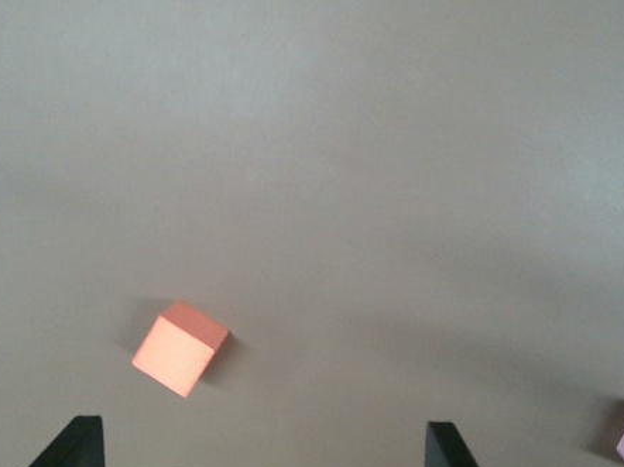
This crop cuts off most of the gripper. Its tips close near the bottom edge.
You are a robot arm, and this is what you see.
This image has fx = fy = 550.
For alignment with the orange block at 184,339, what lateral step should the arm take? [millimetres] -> Left 100 mm.
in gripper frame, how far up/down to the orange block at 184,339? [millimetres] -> Down 60 mm.
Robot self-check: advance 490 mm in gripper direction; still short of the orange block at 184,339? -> No.
